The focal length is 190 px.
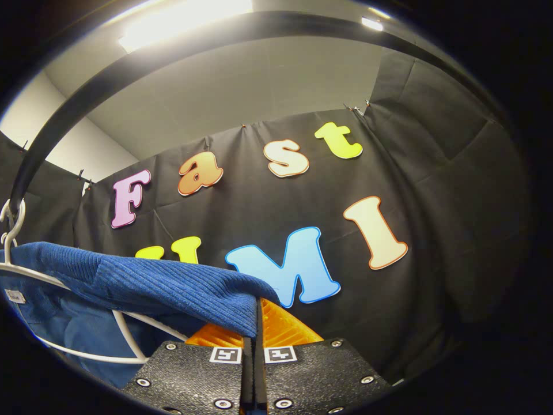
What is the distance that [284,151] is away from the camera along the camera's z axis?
0.816 m

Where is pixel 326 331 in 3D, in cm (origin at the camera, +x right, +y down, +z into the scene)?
(19.0, 47.0, 48.1)

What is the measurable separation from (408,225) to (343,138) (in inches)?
21.82

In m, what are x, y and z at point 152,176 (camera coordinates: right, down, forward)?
(-0.635, -0.192, 0.790)

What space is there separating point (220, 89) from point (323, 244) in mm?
2197

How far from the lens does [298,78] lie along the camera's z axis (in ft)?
5.741

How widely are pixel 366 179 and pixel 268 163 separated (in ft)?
1.409

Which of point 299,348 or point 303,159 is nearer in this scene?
point 299,348

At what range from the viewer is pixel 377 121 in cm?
78.3

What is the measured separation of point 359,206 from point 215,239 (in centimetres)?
56.7

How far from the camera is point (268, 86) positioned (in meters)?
1.813

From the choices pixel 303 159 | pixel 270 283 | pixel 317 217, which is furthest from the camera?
pixel 303 159

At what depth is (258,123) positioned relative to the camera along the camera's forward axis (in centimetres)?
91.9

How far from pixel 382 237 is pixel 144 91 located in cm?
264.5

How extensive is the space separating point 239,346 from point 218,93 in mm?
2449

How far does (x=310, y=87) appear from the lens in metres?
1.904

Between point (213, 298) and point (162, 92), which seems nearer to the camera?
point (213, 298)

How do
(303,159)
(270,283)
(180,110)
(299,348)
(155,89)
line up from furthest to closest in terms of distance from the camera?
(180,110) > (155,89) > (303,159) > (270,283) > (299,348)

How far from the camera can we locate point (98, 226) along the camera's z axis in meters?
0.660

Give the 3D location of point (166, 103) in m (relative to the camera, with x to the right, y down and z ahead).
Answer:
(-1.298, -1.490, 1.637)

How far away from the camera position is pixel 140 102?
1456mm

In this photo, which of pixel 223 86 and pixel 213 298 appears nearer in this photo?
pixel 213 298

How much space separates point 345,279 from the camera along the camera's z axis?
562 mm
